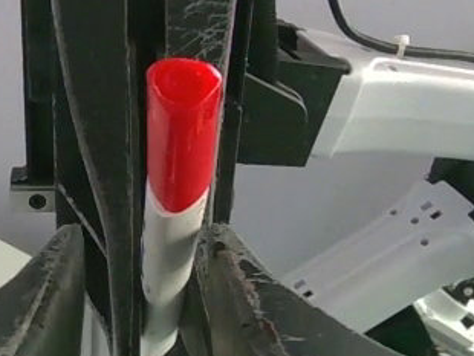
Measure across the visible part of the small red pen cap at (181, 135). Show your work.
Actual size ≈ 1.2 cm
Edges: (147, 135), (217, 135)
Size in the image = 217 - 147 = 70 px
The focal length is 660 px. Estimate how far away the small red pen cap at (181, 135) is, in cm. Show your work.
Distance = focal length * actual size / size in the image = 660 * 1.2 / 70 = 11.3 cm
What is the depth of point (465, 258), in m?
0.435
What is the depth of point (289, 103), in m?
0.294
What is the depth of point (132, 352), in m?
0.162
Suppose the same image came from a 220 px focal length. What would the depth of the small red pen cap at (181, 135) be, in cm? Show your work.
Distance = focal length * actual size / size in the image = 220 * 1.2 / 70 = 3.8 cm
